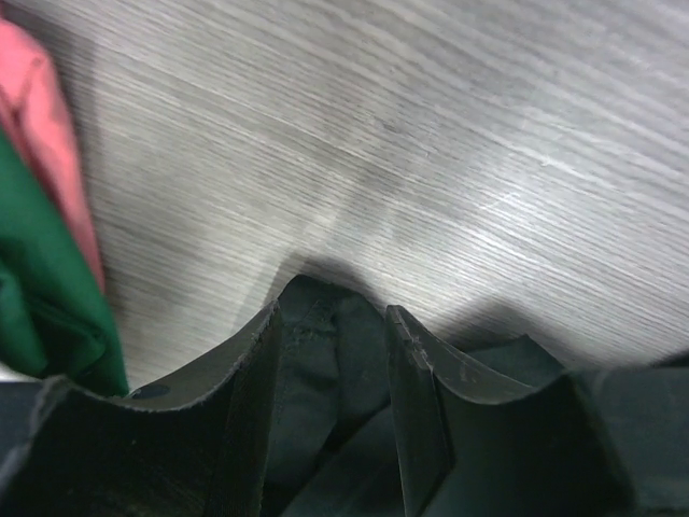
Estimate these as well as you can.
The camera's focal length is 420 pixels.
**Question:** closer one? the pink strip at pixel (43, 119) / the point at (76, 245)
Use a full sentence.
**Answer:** Comparing the pink strip at pixel (43, 119) with the point at (76, 245), the nearer to the camera is the pink strip at pixel (43, 119).

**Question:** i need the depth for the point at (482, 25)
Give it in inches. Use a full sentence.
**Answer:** From the viewpoint of this photo, the point at (482, 25) is 4.9 inches away.

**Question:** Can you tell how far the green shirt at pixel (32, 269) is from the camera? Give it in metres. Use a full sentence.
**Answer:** Measured from the camera, the green shirt at pixel (32, 269) is 0.150 metres away.

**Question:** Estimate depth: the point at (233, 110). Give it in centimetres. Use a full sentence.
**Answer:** The distance from the camera to the point at (233, 110) is 14.6 centimetres.

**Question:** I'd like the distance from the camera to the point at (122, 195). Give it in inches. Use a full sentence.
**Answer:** In this image, the depth of the point at (122, 195) is roughly 6.6 inches.

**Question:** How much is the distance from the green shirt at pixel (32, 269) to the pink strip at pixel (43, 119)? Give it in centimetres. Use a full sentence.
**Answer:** A straight line from the green shirt at pixel (32, 269) to the pink strip at pixel (43, 119) would be 5.3 centimetres long.

